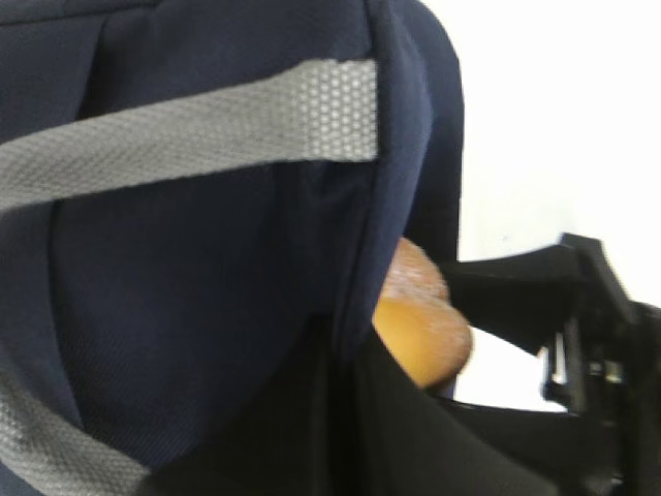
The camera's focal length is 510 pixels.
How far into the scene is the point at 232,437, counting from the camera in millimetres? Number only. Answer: 68
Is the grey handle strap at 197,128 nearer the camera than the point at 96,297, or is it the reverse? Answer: grey handle strap at 197,128
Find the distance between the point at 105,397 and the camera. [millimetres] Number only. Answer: 130
